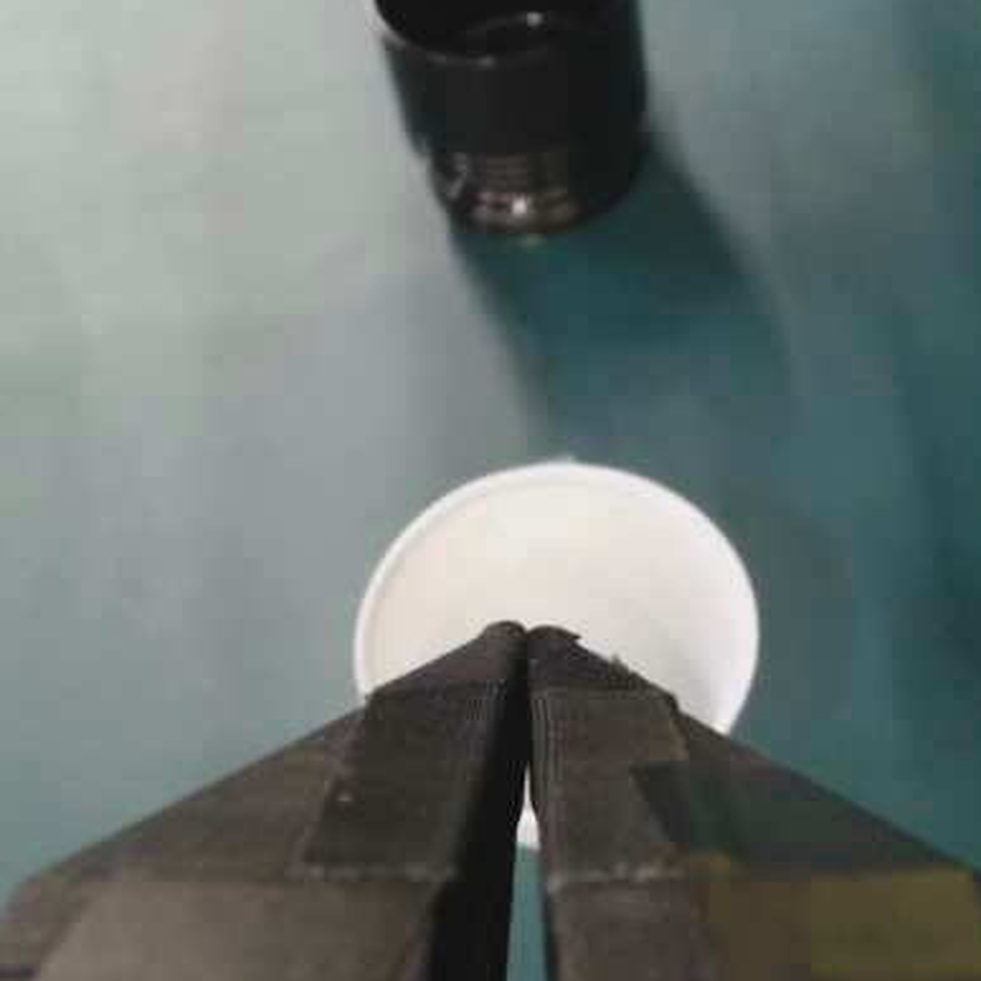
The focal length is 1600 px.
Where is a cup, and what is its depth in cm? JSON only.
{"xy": [569, 551], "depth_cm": 33.6}
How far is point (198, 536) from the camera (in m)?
0.415
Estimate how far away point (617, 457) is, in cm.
41.1
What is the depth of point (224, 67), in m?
0.507
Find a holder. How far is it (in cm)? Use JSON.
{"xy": [513, 95], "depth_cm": 39.6}
